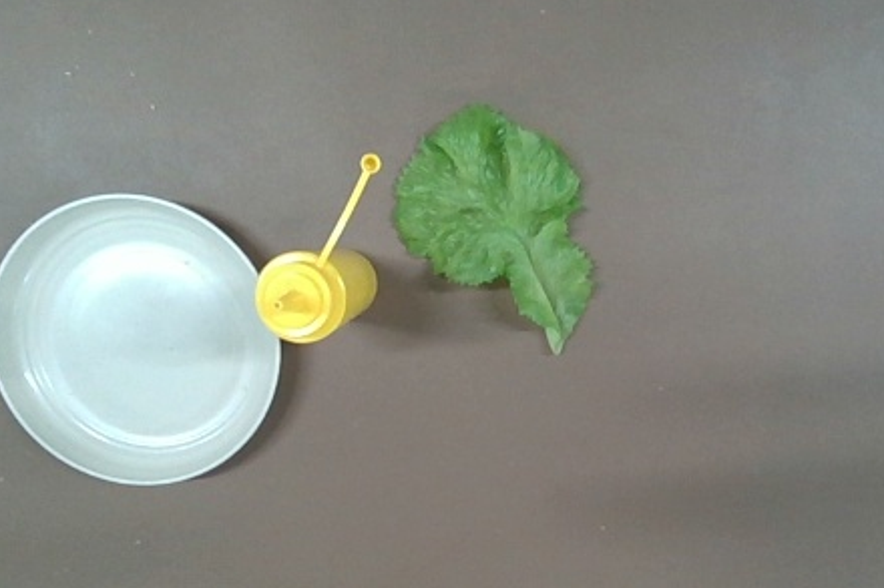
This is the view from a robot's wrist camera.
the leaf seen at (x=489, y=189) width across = 139 mm
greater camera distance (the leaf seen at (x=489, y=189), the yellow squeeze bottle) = the leaf
